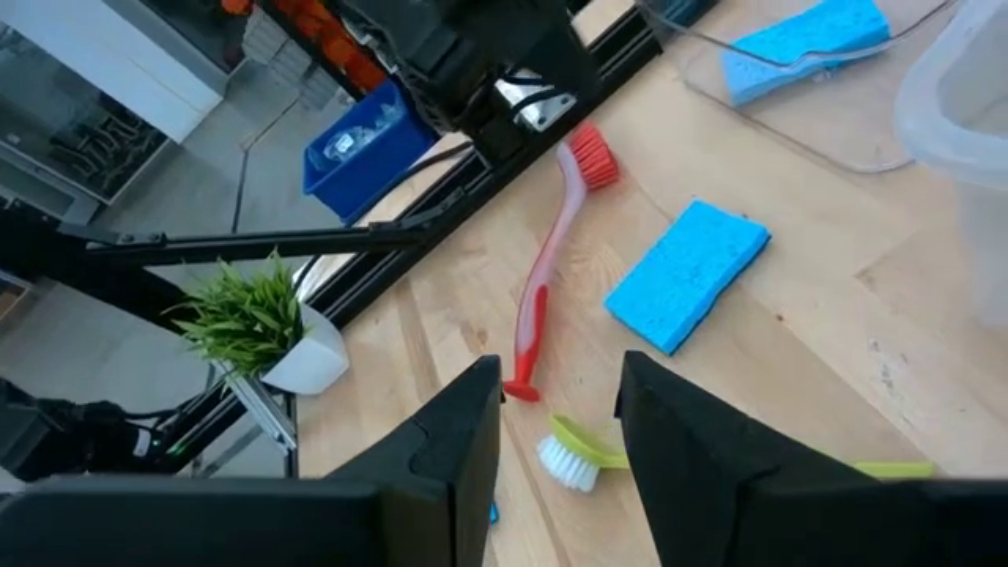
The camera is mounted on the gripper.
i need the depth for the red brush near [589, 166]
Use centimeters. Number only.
44.3
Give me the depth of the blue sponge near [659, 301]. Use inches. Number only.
13.5
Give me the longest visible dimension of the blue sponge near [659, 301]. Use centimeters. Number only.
10.0
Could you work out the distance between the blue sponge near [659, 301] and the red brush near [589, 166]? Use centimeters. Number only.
15.6
